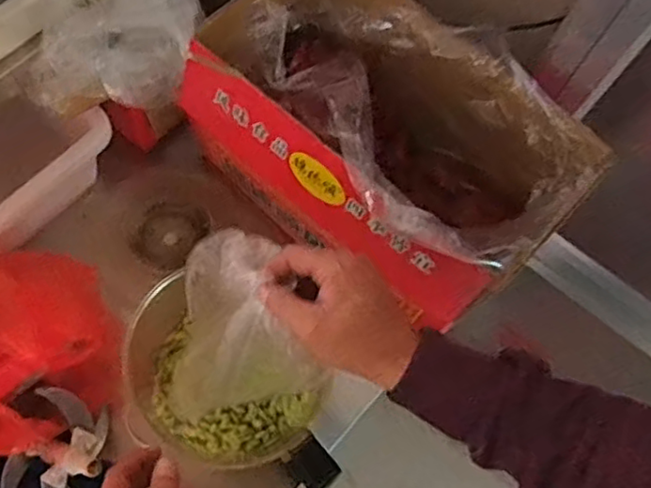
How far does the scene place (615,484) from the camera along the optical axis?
0.428 metres

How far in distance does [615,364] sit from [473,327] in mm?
231

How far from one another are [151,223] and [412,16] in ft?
1.319

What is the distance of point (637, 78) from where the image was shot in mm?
663

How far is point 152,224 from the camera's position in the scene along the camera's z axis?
2.646 ft

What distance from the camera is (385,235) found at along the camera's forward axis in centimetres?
61.2

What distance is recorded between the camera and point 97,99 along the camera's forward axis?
65.4 centimetres

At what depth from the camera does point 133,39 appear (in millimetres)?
668

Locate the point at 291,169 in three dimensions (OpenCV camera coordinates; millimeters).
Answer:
(-39, -76, 646)

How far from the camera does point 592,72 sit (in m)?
0.691

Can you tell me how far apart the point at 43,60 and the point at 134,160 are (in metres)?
0.267

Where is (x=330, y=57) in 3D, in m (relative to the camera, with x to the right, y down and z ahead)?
(0.000, -0.221, 0.758)

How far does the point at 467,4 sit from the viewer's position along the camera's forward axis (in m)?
0.940

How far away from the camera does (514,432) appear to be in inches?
17.97

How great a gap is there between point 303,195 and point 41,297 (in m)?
0.276

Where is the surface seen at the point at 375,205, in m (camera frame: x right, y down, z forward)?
(0.040, -0.035, 0.594)

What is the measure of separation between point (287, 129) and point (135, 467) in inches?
13.32
